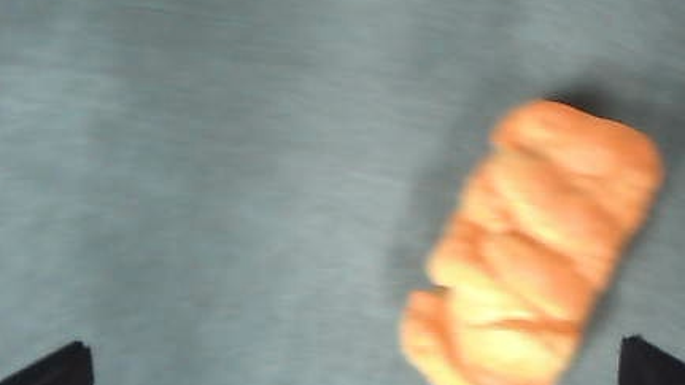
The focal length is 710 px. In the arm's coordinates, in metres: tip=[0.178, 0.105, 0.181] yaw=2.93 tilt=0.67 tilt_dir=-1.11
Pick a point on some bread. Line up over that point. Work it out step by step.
Bread: at (533, 253)
Where the gripper would land: (517, 330)
Offset right in the picture ≈ 0.005 m
Offset up in the picture ≈ 0.024 m
Picture right, in the arm's axes = (cos(yaw), sin(yaw)) = (cos(2.93), sin(2.93)) = (-0.978, 0.210)
Picture up, in the arm's axes = (-sin(yaw), cos(yaw)) = (-0.210, -0.978)
Move = offset right × picture right + offset up × picture up = 0.005 × (-0.978, 0.210) + 0.024 × (-0.210, -0.978) = (-0.010, -0.022) m
Target = tip + move = (0.178, 0.105) + (-0.010, -0.022) = (0.168, 0.083) m
Length of the move = √((-0.010)² + (-0.022)²) = 0.024 m
Lined up before moving (within 0.02 m)? 0.024 ≥ 0.02, so no
